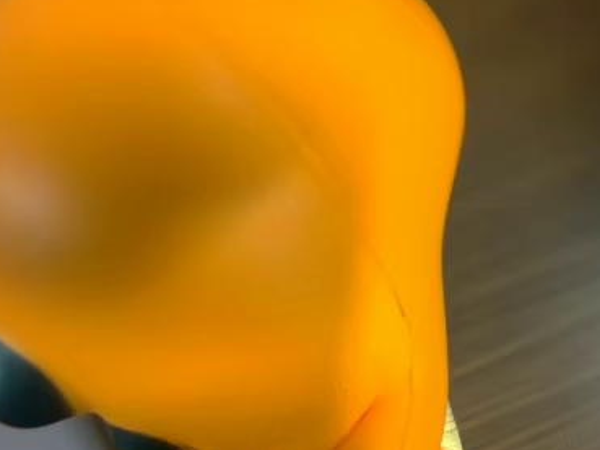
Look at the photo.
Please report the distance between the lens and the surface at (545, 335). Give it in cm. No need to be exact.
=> 30 cm
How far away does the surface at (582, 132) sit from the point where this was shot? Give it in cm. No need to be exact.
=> 29 cm
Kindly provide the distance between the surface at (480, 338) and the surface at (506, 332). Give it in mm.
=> 16 mm
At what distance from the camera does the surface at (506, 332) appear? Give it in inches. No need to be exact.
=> 12 in
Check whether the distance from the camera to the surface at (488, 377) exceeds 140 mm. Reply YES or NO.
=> YES
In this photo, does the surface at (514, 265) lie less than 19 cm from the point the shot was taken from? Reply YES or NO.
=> NO
